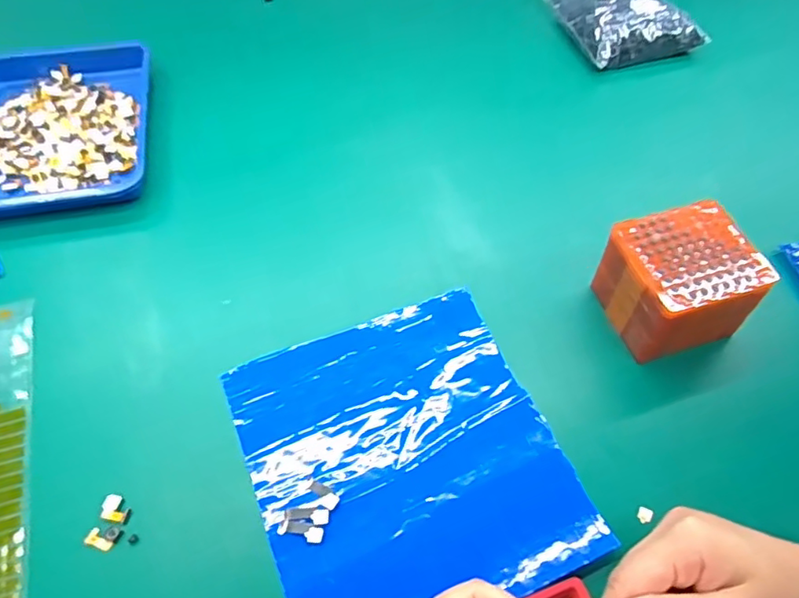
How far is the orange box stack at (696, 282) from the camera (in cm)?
42.1
